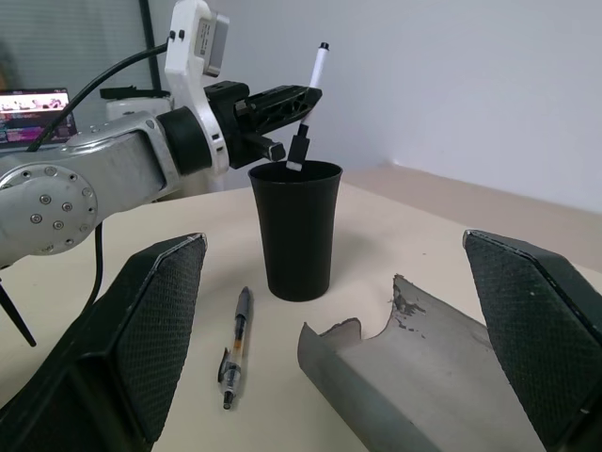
**What distance separates pixel (298,380) from the camera? (in inches) Answer in a sentence.**
Pixel (298,380) has a depth from the camera of 9.8 inches.

**Checking: how far is pixel (325,289) from the black cup at (296,226)? (in inches) Answer in a sentence.**
The 3D distance between pixel (325,289) and the black cup at (296,226) comes to 3.1 inches.

**From the camera's point of view, is the black cup at (296,226) more than 30 inches away?**
No

**Which is farther from the spot the photo was taken from, pixel (409,169) or pixel (183,261)? Answer in a sentence.**
Between pixel (409,169) and pixel (183,261), the more distant from the lens is pixel (409,169).

**Let me know the depth of pixel (382,310). (in inches) Answer in a sentence.**
The scene depth at pixel (382,310) is 12.6 inches.

**Give an estimate of the distance between pixel (183,261) and pixel (382,310). (in inches) Answer in a sentence.**
Measured point to point, pixel (183,261) and pixel (382,310) are 10.4 inches apart.

**Camera distance of pixel (178,256)? (in inches) Answer in a sentence.**
In this image, the depth of pixel (178,256) is roughly 3.2 inches.

